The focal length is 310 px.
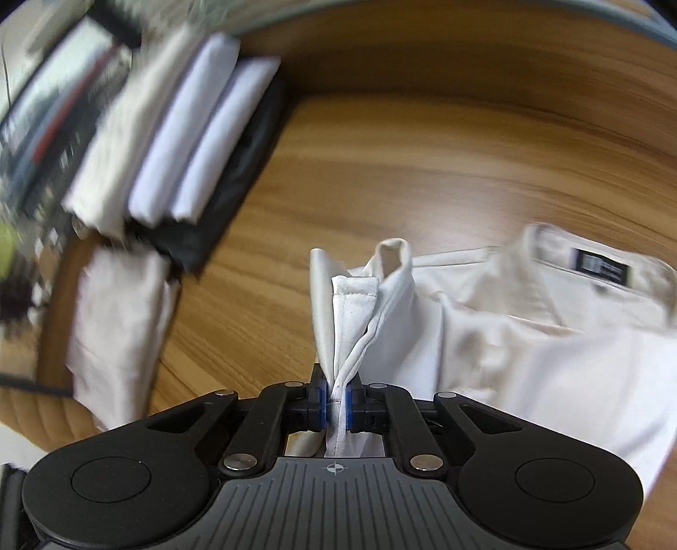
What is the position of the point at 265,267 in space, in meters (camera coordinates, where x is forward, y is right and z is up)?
(0.315, -0.069, 0.026)

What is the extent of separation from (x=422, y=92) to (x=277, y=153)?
7.29 inches

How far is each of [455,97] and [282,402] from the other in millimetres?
332

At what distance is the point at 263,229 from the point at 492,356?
25.6cm

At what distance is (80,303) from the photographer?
1.222 ft

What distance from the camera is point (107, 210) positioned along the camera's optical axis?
0.279 metres

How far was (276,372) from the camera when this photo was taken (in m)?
0.279

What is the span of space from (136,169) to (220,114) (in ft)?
0.375

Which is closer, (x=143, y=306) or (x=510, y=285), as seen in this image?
(x=510, y=285)

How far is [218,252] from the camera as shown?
353 mm

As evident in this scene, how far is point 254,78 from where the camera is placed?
30.9cm

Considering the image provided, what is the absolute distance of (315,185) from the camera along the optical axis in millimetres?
316

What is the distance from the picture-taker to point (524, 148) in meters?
0.228

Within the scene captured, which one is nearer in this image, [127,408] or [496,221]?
[496,221]

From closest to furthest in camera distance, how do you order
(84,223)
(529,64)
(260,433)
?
(260,433) → (529,64) → (84,223)

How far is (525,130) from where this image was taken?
0.756ft

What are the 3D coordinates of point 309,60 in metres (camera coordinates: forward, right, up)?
(0.304, -0.030, 0.276)
